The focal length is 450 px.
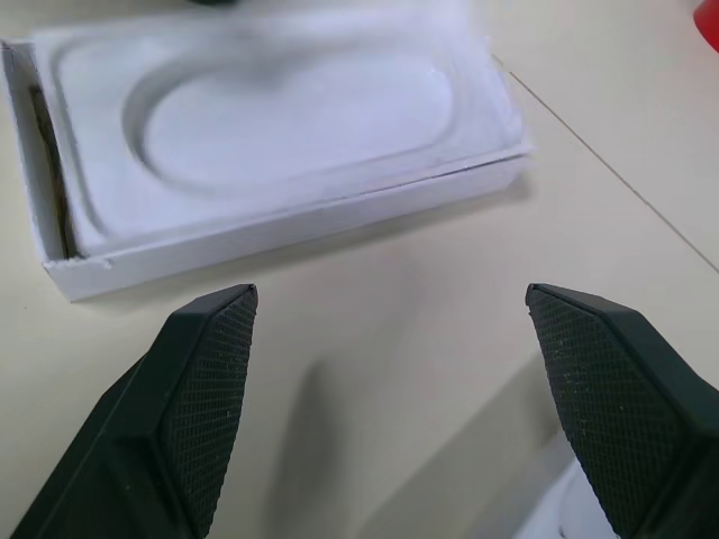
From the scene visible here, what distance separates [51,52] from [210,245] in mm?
80

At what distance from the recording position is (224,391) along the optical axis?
78 mm

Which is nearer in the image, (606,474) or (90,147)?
(606,474)

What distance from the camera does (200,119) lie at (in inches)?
5.86

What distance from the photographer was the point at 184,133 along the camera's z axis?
145 mm

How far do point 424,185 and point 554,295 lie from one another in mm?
78

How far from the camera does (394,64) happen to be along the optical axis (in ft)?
0.601

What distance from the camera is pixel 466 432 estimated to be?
14.4 centimetres

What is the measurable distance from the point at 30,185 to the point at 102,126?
2.8cm

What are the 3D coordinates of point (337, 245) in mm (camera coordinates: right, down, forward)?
(-6, -9, 165)

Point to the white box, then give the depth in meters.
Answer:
[281, 241], 0.150 meters

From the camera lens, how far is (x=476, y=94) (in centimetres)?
18.3

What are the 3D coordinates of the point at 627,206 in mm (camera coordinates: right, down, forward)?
(140, -32, 224)

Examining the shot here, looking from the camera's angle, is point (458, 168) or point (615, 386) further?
point (458, 168)

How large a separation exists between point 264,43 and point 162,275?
0.094 m

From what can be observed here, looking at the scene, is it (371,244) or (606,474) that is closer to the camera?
(606,474)

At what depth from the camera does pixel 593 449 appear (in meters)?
0.076

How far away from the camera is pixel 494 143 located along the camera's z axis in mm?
173
